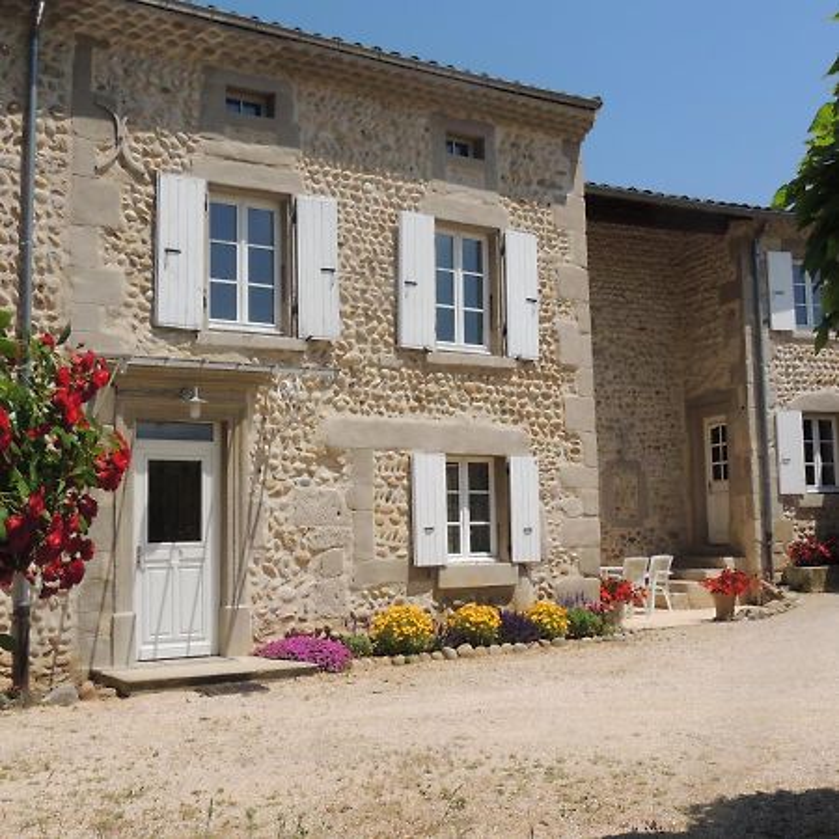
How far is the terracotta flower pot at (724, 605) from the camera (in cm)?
1121.9
